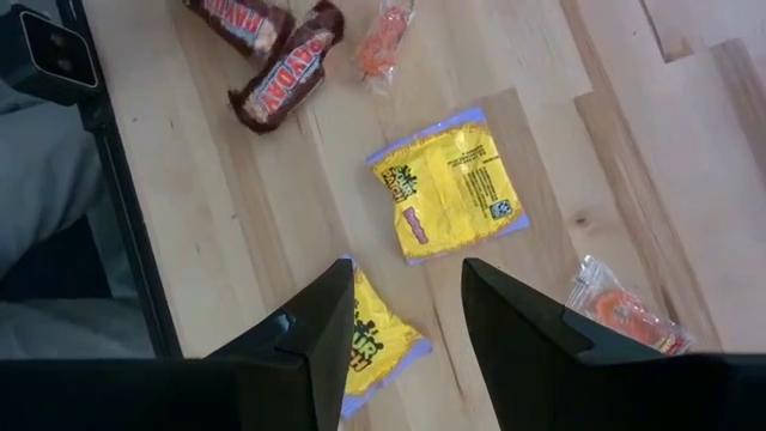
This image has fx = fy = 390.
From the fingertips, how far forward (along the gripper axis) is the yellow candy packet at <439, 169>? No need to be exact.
Only counting the approach direction, the yellow candy packet at <439, 169> is forward of the fingertip plane by 14 cm.
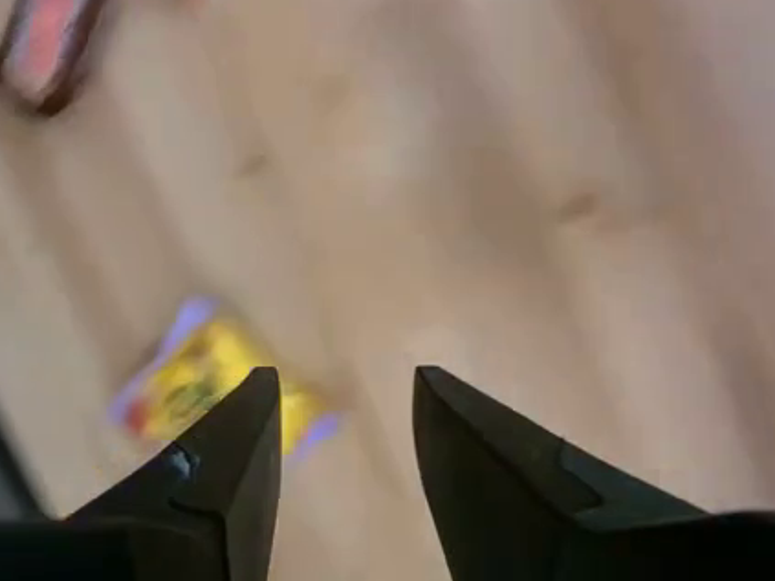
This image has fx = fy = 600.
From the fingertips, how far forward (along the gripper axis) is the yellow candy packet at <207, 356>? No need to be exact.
Only counting the approach direction, the yellow candy packet at <207, 356> is forward of the fingertip plane by 12 cm.
